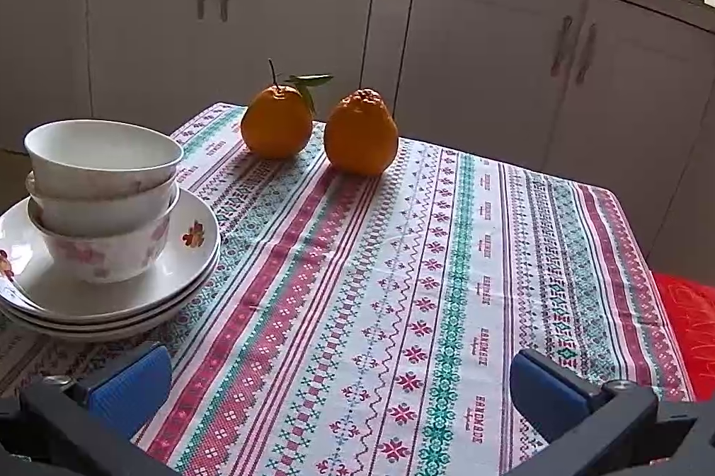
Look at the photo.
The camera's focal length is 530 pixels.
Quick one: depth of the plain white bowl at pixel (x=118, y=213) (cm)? Approximately 30.1 cm.
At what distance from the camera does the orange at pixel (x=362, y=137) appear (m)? Estimated at 0.541 m.
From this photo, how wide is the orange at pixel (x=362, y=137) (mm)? About 77 mm across.
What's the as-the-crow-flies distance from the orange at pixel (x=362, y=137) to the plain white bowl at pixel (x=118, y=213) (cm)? About 29.9 cm, straight-line.
